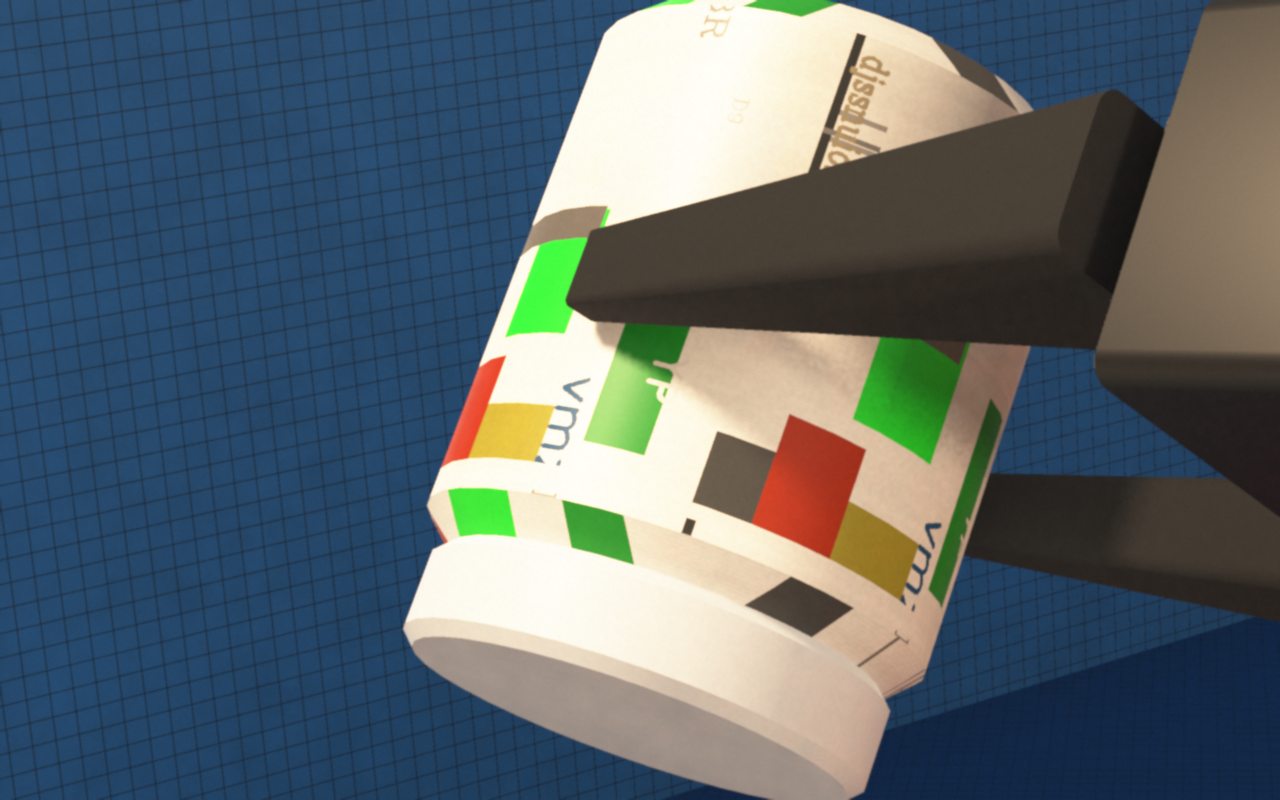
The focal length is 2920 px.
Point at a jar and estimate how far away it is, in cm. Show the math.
Location: (716, 465)
Endpoints: (503, 304), (990, 466)
Apparent size = √((990 - 503)² + (466 - 304)²) = 513 px
True size ≈ 7.3 cm
Depth = focal length × true size / apparent size = 2920 × 7.3 / 513 = 41.6 cm
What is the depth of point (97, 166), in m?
2.495
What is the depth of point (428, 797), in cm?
278.1
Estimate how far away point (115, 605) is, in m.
2.575
